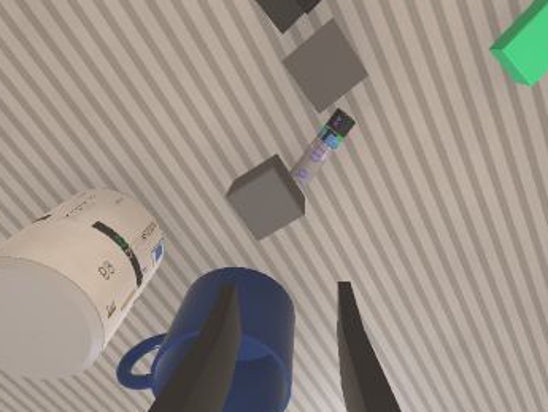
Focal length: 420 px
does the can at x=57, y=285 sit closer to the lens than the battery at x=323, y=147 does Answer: yes
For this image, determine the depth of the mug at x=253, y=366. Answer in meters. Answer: It's 0.333 meters away.
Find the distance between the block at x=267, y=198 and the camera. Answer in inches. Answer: I'd say 10.2 inches.
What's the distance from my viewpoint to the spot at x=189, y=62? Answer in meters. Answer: It's 0.273 meters away.
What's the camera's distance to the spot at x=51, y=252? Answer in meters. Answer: It's about 0.216 meters away.
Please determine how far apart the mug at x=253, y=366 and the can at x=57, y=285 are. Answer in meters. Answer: Somewhere around 0.179 meters.
